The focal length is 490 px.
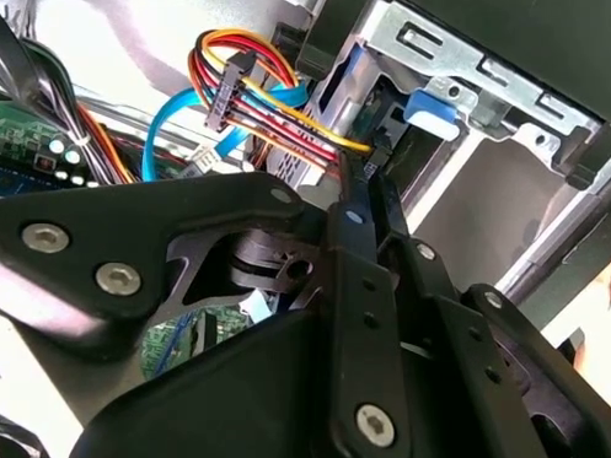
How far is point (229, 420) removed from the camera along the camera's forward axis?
0.07 metres

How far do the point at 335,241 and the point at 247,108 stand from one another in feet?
0.21

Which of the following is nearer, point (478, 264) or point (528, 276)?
point (528, 276)

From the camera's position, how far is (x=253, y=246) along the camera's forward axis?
0.358 feet

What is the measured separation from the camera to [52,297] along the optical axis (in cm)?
6.6

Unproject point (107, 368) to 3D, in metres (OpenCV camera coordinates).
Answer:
(-0.029, 0.020, 0.072)

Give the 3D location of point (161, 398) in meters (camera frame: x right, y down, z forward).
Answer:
(-0.019, 0.022, 0.064)

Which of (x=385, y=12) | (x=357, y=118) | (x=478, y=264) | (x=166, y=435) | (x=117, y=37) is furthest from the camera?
(x=117, y=37)

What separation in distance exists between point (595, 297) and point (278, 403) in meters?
0.40

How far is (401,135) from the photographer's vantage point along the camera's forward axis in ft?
0.51

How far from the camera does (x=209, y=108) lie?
150mm

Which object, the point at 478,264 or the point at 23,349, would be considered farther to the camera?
the point at 478,264

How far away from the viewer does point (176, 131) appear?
0.996 ft

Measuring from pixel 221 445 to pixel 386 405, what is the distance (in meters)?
0.02

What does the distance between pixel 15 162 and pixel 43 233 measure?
25.8cm

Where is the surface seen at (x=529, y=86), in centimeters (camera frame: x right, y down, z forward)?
(6.1, -3.9, 13.0)

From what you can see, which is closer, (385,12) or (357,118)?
(385,12)

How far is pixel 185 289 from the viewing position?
0.10m

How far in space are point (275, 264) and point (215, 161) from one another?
0.16 metres

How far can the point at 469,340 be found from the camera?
8.9 centimetres

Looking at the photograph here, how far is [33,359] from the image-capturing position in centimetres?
6.8

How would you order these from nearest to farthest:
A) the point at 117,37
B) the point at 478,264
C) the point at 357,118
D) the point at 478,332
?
the point at 478,332, the point at 357,118, the point at 478,264, the point at 117,37

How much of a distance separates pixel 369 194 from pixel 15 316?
10.2cm
